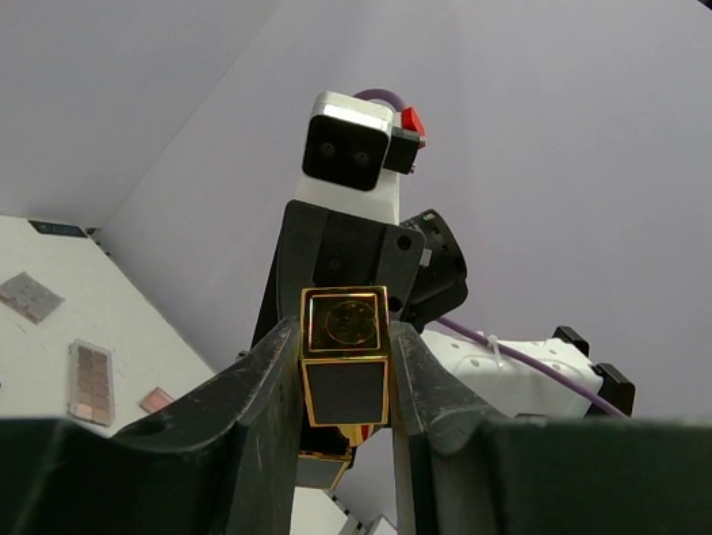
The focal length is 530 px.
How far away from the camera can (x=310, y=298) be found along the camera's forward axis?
0.454ft

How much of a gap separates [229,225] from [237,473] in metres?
0.939

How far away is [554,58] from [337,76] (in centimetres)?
36.1

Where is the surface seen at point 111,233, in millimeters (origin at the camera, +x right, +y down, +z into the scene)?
(-472, -65, 1036)

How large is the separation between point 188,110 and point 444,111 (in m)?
0.466

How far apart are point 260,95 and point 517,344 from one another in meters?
0.702

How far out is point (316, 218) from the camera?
262 mm

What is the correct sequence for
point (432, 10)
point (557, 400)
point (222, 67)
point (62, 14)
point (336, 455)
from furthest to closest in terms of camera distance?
1. point (222, 67)
2. point (432, 10)
3. point (62, 14)
4. point (557, 400)
5. point (336, 455)

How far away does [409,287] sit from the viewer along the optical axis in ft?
0.847

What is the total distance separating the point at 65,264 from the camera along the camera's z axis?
0.836 metres

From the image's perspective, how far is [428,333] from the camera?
17.27 inches

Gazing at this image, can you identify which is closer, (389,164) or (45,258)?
(389,164)

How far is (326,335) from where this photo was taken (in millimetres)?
131

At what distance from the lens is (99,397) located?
65.6cm

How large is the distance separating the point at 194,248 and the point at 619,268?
730 millimetres

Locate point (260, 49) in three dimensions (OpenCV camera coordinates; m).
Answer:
(-0.172, -0.395, 0.967)

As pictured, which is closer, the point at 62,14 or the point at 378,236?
the point at 378,236

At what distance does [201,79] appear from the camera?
95.0cm

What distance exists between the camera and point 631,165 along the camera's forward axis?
0.807 metres

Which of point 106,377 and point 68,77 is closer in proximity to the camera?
point 106,377

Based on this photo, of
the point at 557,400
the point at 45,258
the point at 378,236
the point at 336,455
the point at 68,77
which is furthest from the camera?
the point at 45,258

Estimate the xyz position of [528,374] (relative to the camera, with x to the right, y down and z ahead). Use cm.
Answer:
(14.3, 8.9, 43.6)

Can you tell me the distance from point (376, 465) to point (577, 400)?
20.58 inches
